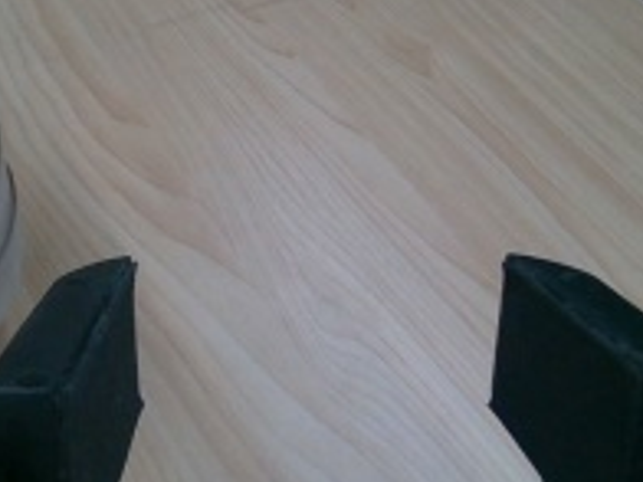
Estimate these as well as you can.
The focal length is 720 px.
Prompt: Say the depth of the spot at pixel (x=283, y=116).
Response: About 36.9 cm

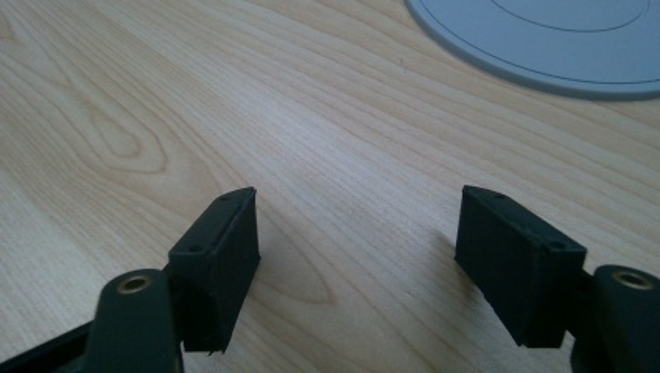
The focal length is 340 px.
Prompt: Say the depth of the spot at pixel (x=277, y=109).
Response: About 13.8 cm

